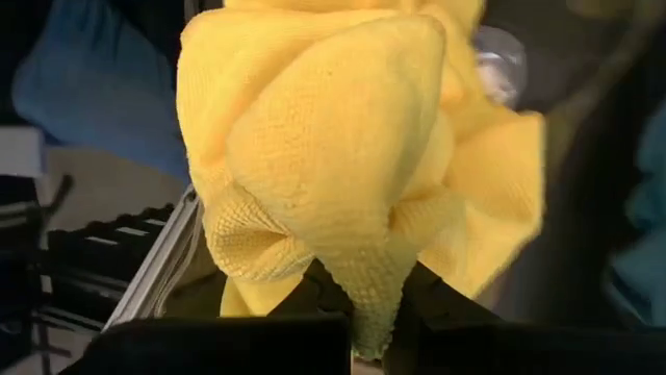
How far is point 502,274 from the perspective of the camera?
0.238 metres

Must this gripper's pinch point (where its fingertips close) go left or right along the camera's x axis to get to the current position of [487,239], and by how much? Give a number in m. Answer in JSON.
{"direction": "right", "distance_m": 0.052}

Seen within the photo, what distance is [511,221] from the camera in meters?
0.136

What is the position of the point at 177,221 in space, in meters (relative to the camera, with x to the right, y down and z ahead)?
(-0.135, 0.028, 0.288)

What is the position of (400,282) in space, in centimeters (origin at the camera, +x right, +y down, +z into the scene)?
(1.4, 2.0, 7.3)

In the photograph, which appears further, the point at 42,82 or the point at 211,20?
the point at 42,82

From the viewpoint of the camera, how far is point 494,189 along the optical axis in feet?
0.453

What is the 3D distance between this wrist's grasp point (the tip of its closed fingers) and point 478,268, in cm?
5.8

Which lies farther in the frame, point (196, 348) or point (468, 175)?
point (468, 175)

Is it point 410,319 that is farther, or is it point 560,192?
point 560,192

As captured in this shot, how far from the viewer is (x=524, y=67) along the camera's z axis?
21.4 cm

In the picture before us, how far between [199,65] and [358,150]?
0.216ft

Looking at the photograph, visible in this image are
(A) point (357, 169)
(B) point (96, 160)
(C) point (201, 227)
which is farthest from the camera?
(B) point (96, 160)

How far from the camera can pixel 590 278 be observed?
0.221 metres

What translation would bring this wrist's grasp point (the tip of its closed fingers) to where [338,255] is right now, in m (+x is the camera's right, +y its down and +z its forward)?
(-0.009, -0.002, -0.027)

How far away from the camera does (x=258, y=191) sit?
8.6 centimetres

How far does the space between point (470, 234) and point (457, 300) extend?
0.259 feet

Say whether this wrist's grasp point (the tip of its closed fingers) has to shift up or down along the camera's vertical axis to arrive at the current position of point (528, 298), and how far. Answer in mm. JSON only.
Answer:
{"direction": "down", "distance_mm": 59}

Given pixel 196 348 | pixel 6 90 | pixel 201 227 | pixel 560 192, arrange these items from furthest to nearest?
pixel 6 90 → pixel 201 227 → pixel 560 192 → pixel 196 348

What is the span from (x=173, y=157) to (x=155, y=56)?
196 millimetres

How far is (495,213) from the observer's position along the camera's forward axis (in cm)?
13.7

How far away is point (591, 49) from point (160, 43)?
2.539ft

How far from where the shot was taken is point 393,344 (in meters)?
0.075

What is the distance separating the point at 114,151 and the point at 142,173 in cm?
88.6

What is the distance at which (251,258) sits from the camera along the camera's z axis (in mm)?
100

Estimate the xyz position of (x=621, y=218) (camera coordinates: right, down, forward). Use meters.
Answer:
(0.181, 0.018, 0.209)

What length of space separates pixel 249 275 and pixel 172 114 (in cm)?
59.0
